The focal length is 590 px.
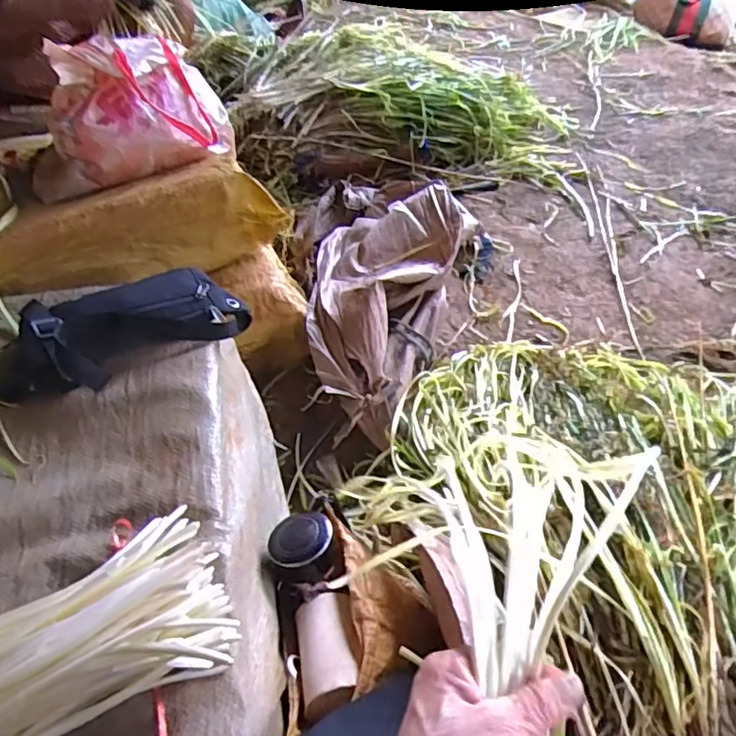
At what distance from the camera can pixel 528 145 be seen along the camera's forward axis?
54.86 inches

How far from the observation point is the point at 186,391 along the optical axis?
642 millimetres

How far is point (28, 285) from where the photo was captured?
749 mm

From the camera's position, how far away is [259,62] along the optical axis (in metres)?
1.402

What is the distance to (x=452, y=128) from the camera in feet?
4.235

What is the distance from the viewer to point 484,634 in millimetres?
338

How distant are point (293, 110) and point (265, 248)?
42.6cm

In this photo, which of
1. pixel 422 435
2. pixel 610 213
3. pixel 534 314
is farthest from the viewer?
pixel 610 213

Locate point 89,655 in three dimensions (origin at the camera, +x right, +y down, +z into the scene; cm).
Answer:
(-19.7, 20.3, 41.4)

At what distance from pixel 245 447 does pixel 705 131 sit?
1363 mm

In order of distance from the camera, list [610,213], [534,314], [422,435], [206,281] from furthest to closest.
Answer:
[610,213] → [534,314] → [422,435] → [206,281]

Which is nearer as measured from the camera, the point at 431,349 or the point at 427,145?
the point at 431,349

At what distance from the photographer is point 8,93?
1.135 m

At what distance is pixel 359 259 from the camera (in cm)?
104.4

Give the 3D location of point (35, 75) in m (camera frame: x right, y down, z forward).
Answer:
(-0.648, -0.571, 1.141)

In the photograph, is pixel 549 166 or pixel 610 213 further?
pixel 549 166

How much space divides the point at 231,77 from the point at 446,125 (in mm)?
532

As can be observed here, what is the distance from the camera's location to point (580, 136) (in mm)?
1416

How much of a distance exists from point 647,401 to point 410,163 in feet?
2.403

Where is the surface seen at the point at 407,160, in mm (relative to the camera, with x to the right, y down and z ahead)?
(86, -446, 1262)

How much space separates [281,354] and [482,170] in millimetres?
694

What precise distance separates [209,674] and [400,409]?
46.2 centimetres

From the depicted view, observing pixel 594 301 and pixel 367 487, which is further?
pixel 594 301
